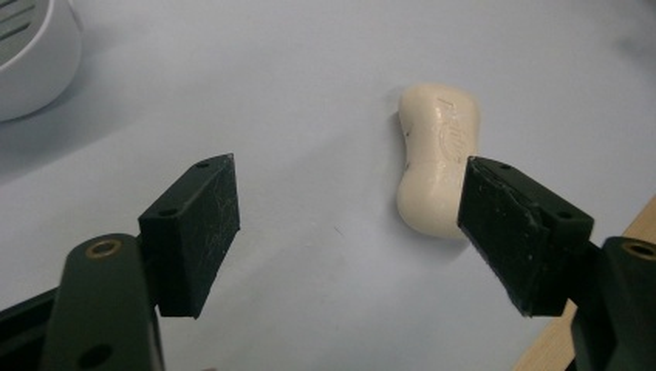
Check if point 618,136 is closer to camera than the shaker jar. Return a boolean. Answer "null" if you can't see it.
null
